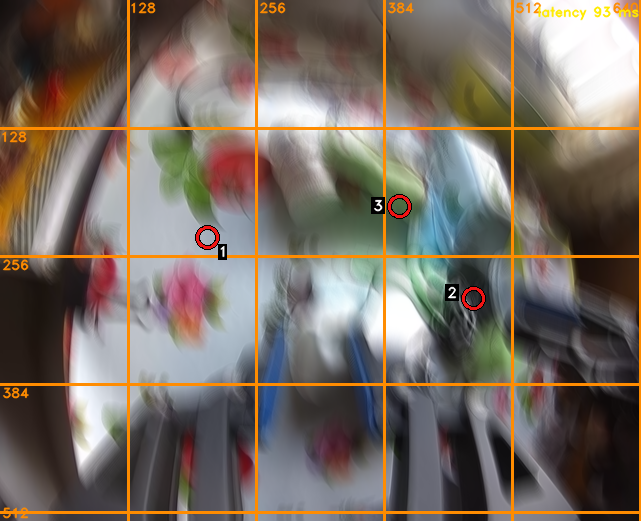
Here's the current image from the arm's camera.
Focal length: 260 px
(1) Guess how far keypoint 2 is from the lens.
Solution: 9.2 inches
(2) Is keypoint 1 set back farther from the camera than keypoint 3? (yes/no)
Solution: no
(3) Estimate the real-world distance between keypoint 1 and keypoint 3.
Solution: 6.8 inches
